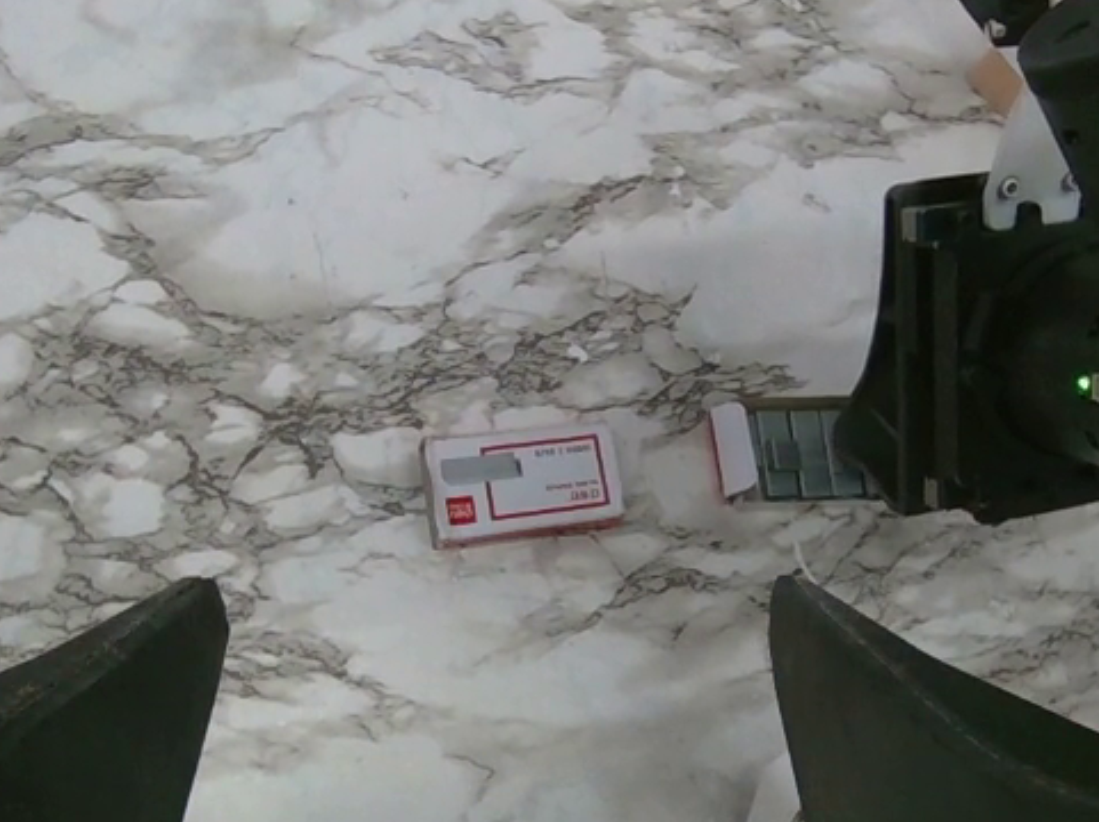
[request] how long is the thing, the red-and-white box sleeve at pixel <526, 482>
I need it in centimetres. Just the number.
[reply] 6.7
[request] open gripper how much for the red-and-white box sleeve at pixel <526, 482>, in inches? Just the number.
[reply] 1.4
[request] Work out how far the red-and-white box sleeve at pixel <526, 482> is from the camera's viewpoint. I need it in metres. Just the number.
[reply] 0.350
